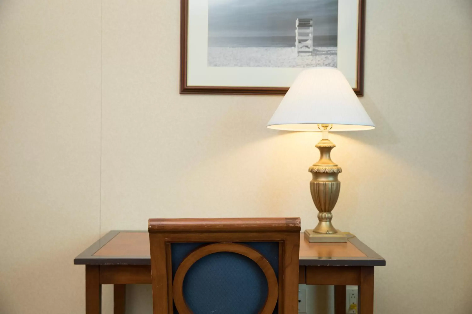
Tell me if the table lamp is farther away than pixel x=234, y=82.
Answer:
Nope.
How far off is pixel x=402, y=255 from whoever took this picture?
Answer:
2.44 metres.
What's the range from the camera to the gold lamp base seen at x=324, y=192?
Answer:
2.17 metres.
Report the depth value at the lamp base pedestal.
Answer:
2.19 metres.
